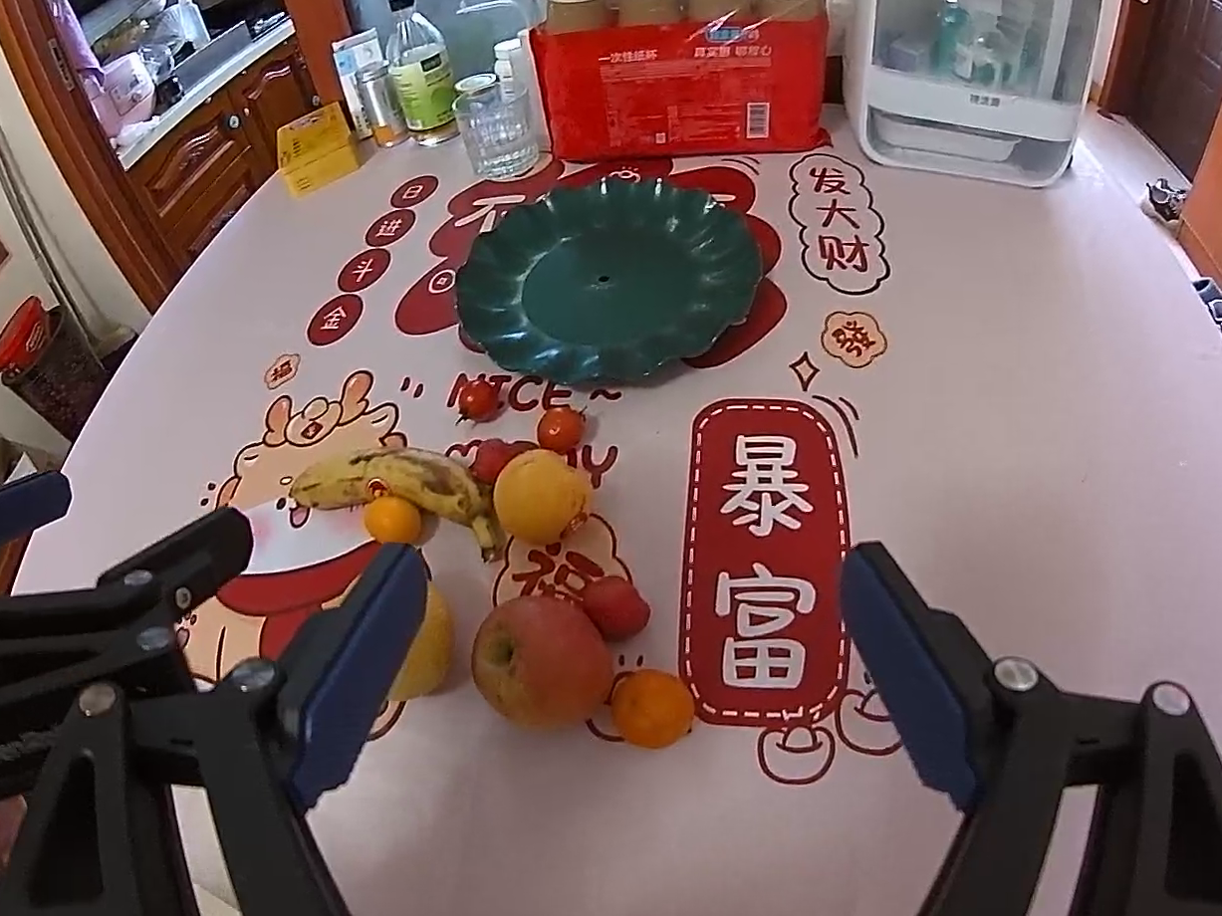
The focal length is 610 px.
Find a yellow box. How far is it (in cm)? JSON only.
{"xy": [318, 153], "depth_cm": 64.4}
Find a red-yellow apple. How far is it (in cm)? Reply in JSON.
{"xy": [539, 661], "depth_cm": 24.8}
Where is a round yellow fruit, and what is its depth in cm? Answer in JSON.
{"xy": [539, 495], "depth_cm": 31.5}
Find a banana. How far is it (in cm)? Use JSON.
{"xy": [433, 481], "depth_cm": 34.6}
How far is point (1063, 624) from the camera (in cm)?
27.0
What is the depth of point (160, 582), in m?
0.09
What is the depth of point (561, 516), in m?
0.32
